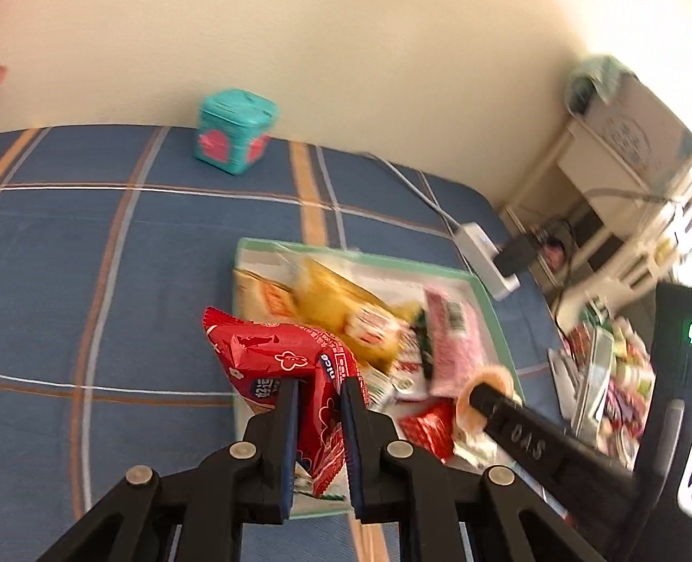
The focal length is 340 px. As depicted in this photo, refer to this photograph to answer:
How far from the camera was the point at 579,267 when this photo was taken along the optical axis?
0.53 meters

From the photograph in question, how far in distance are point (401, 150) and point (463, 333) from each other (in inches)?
14.98

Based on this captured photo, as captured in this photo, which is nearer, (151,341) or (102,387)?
(102,387)

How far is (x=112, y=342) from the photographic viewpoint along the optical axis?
21.2 centimetres

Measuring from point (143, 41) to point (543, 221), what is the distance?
35.81 inches

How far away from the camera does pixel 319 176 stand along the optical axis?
0.44 metres

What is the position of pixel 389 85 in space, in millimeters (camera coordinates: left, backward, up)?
(-72, -443, 297)

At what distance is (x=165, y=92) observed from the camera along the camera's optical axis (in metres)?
0.36

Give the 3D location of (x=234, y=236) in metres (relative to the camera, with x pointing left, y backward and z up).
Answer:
(0.111, -0.321, 0.046)

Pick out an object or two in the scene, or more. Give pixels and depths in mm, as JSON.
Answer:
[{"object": "red packet", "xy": [273, 349], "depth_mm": 114}]

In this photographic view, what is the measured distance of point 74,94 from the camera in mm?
298

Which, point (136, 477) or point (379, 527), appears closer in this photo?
point (136, 477)

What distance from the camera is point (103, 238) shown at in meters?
0.26

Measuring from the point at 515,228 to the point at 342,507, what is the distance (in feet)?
2.11

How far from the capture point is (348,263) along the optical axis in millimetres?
341

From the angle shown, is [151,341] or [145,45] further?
[145,45]

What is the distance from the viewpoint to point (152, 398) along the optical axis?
0.20 meters

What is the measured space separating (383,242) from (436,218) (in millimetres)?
145
